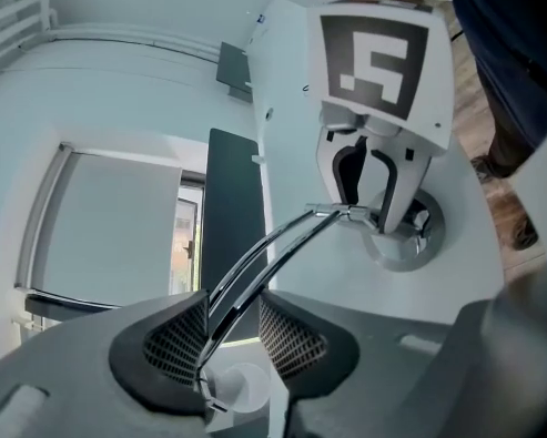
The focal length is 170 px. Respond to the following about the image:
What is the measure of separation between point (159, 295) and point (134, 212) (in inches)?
15.14

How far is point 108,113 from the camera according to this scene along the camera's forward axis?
45.2cm

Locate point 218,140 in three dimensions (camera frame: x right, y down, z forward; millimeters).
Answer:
(-229, -340, 643)

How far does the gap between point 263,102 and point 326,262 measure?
35.43 inches

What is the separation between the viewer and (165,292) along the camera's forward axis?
1.874 ft

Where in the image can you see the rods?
(277, 267)

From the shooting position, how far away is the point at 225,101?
0.92 meters

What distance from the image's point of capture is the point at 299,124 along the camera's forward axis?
574 mm

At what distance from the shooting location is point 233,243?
1.808 feet

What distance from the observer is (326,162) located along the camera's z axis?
17.7 cm

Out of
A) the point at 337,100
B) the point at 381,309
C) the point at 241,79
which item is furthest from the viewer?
the point at 241,79

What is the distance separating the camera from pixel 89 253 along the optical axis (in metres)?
0.42

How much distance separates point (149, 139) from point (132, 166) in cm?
18.3

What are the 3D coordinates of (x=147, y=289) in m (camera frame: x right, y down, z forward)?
(-0.497, 0.301, 0.530)

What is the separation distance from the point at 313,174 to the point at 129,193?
2.581 ft

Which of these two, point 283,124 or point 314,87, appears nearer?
point 314,87

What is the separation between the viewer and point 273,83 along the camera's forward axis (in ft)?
2.51

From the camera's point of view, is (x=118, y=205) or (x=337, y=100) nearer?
(x=337, y=100)
